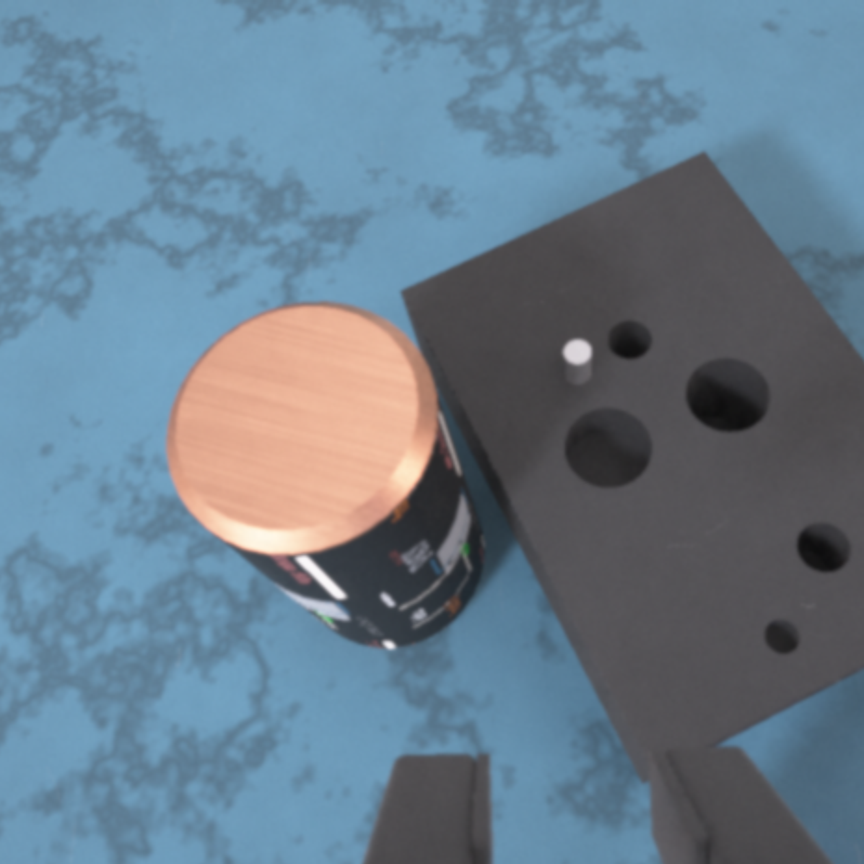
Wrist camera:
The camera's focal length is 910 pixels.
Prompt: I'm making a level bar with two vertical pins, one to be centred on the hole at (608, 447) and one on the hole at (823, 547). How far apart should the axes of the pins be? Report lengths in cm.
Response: 6.9 cm

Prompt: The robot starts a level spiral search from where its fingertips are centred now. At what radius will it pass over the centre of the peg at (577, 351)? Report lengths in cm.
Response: 13.0 cm

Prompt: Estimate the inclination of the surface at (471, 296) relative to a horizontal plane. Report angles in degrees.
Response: 0 degrees

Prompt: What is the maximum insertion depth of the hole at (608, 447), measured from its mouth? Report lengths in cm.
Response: 1.8 cm

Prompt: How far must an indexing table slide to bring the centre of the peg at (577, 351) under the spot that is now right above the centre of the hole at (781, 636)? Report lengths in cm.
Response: 10.1 cm

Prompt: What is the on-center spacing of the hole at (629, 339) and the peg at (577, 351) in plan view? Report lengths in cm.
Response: 2.0 cm

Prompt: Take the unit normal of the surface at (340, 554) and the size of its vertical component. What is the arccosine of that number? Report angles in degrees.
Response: 90 degrees

